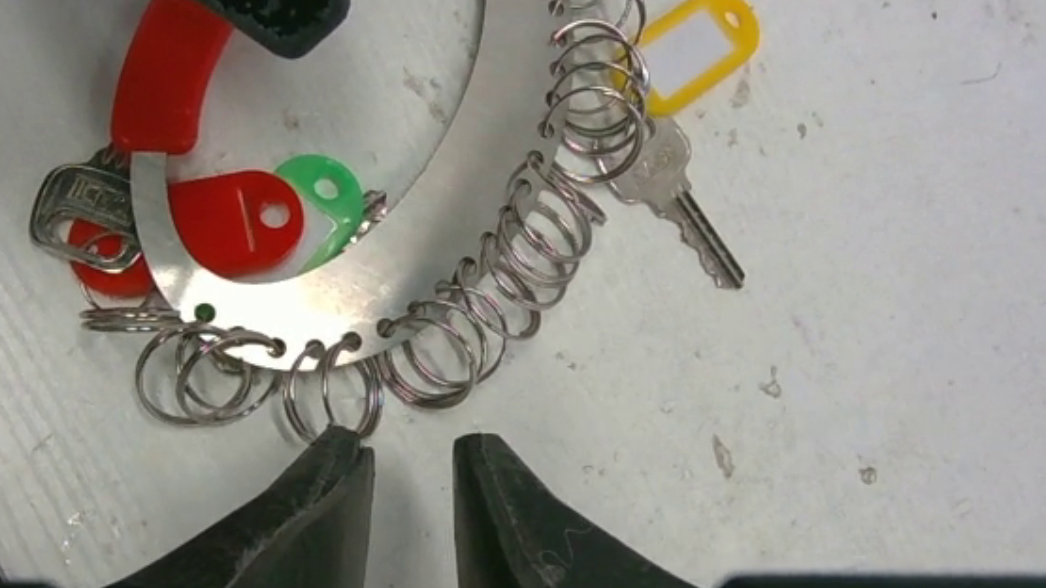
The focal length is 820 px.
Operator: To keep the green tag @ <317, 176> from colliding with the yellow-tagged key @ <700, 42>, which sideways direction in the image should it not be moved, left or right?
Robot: right
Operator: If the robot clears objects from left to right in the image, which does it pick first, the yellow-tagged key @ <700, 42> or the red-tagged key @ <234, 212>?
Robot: the red-tagged key
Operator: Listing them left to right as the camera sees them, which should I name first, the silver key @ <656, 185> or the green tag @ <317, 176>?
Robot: the green tag
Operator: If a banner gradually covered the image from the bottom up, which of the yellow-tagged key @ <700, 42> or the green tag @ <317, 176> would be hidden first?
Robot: the green tag
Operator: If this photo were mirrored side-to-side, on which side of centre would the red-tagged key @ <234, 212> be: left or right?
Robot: right
